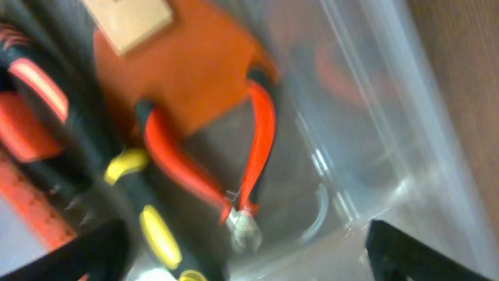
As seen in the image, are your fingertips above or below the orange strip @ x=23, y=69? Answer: below
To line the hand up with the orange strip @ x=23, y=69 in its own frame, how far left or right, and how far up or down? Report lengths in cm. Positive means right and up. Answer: [-10.6, 5.2]
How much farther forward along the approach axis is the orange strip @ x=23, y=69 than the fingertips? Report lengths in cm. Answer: 4.9
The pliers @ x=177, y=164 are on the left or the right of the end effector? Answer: left
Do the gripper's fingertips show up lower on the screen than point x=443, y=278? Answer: no
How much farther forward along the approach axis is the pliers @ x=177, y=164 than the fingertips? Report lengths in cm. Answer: 5.2
